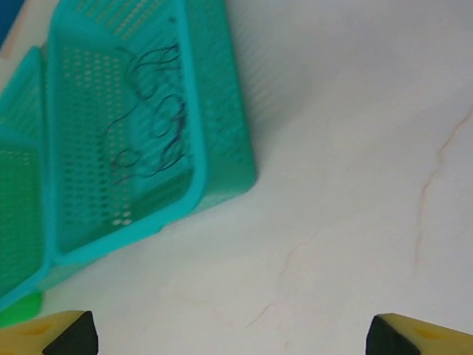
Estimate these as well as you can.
How far forward, along the gripper's axis, is the basket located at (218, 128) from the tips of the jaws? Answer in a sentence.
The forward offset of the basket located at (218, 128) from the gripper's fingertips along the gripper's pointing direction is 236 millimeters.
